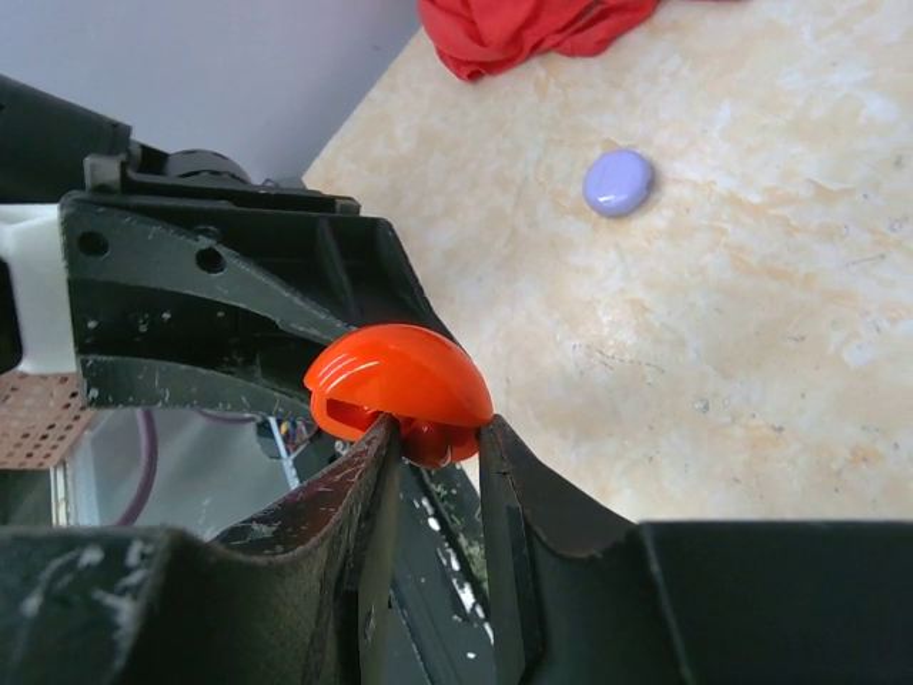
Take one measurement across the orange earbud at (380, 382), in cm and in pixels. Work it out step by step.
Real size: about 4.5 cm
Endpoints: (316, 360), (490, 420)
Size in pixels = sqrt((490 - 316)^2 + (420 - 360)^2) = 184 px
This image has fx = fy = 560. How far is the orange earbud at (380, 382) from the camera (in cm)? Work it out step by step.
Distance = focal length * real size / size in pixels = 560 * 4.5 / 184 = 13.7 cm
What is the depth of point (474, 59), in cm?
51.4
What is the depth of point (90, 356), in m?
0.174
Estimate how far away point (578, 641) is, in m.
0.055
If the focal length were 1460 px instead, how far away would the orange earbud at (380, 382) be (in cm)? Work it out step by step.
Distance = focal length * real size / size in pixels = 1460 * 4.5 / 184 = 35.7 cm
